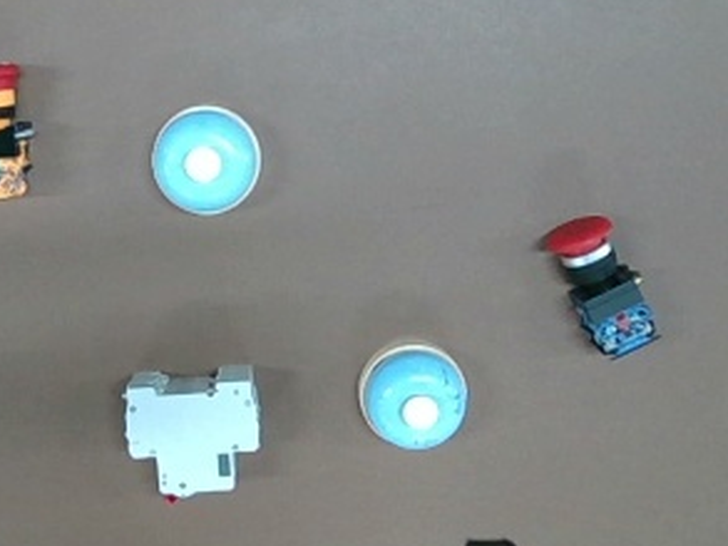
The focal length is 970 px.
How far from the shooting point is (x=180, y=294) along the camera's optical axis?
1.906 ft

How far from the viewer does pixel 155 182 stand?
566mm

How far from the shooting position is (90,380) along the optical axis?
586 mm

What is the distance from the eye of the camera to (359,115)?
57.0 cm

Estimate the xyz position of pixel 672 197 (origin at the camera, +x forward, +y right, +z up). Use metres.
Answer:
(0.596, 0.181, 0.046)

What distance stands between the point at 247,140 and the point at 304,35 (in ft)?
0.236

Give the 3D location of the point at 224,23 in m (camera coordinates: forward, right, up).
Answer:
(0.551, -0.082, 0.147)

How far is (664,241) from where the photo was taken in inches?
23.68

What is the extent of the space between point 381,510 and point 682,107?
0.305m

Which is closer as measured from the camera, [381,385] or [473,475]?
[381,385]

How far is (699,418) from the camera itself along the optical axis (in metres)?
0.626

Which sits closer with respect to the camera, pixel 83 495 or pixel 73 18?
pixel 73 18

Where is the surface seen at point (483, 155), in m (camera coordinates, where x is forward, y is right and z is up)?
(0.581, 0.069, 0.071)

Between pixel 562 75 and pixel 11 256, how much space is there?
1.138 ft

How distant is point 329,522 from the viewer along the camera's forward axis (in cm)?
61.8

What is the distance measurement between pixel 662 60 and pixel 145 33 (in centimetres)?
30.3

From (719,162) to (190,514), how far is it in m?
0.387

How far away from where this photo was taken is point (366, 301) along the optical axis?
0.593 metres

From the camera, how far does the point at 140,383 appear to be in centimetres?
56.2

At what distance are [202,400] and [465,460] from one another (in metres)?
0.172

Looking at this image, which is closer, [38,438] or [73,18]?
[73,18]
